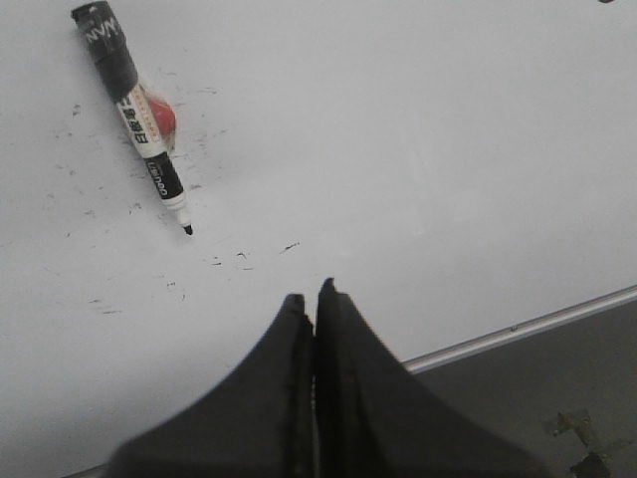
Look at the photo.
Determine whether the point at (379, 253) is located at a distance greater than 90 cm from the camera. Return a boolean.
false
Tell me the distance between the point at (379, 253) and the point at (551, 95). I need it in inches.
about 6.5 in
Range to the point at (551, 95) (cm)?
about 34.5 cm
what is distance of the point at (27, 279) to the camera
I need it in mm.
about 328 mm
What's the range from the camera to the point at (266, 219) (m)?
about 0.345 m
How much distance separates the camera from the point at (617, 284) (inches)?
about 17.5 in
